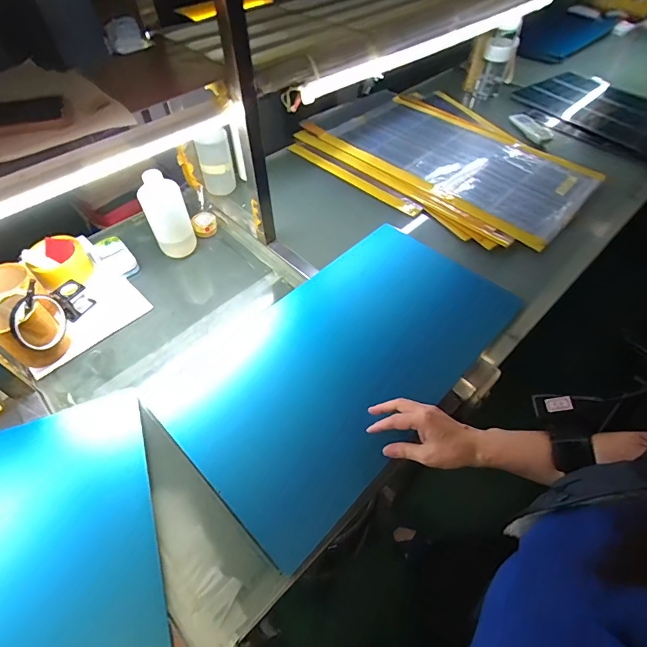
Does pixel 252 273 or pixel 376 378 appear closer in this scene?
pixel 252 273

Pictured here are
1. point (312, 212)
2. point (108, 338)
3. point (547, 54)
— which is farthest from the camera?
point (547, 54)

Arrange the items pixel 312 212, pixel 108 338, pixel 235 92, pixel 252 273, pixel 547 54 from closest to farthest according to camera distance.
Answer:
1. pixel 235 92
2. pixel 108 338
3. pixel 252 273
4. pixel 312 212
5. pixel 547 54

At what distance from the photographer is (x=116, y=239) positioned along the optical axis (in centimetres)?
81.6

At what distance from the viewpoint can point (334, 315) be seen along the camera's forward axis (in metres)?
0.900

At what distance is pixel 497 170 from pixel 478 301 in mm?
409

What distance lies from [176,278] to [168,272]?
2.5 cm

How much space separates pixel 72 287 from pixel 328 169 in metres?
0.680

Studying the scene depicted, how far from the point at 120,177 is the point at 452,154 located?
3.722 feet

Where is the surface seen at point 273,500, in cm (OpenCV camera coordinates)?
(-12.0, 42.6, 92.6)

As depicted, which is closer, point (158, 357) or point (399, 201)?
point (158, 357)

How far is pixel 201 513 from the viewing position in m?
0.508

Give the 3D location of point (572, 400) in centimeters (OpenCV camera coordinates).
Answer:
(27.9, 8.6, 43.1)

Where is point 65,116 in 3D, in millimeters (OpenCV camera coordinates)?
(-338, -271, 503)

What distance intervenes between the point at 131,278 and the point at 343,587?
1085mm

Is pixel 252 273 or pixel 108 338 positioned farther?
pixel 252 273

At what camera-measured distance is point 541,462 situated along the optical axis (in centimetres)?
42.4

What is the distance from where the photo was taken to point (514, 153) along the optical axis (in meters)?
1.057

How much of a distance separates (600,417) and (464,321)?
0.461 metres

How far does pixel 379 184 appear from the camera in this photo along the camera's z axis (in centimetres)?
97.8

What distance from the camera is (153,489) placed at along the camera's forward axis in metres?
0.534

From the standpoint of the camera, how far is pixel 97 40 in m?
1.510

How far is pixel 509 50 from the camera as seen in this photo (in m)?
1.225
